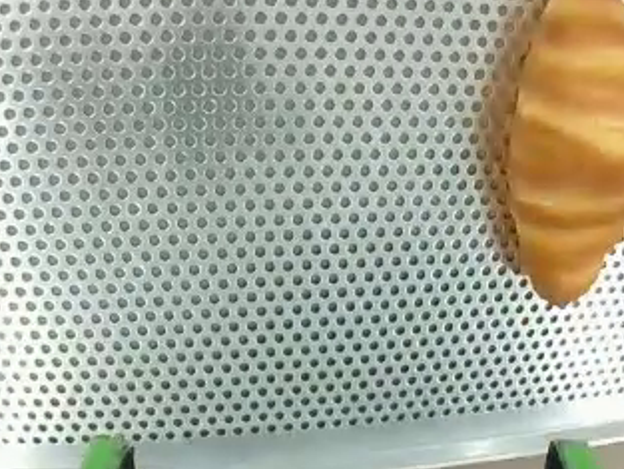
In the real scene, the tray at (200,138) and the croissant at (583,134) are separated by 152 millimeters, point to point.
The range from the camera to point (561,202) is 282 millimeters.
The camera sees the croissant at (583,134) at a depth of 266 millimeters.
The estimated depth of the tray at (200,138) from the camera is 288 millimeters.
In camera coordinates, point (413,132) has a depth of 302 millimeters.
